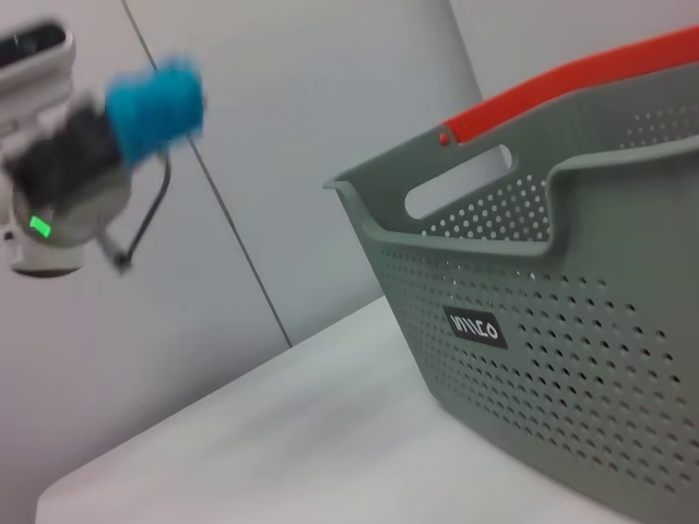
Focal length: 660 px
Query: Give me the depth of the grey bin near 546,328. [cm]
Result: Somewhere near 31.2 centimeters.
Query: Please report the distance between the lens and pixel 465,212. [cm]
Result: Roughly 57.1 centimeters from the viewpoint.
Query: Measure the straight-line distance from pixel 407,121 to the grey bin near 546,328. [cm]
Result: I get 59.1 centimeters.
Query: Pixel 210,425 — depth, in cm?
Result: I'd estimate 68.9 centimeters.
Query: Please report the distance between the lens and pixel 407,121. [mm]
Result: Depth: 862 millimeters.
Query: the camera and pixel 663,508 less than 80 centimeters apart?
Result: Yes
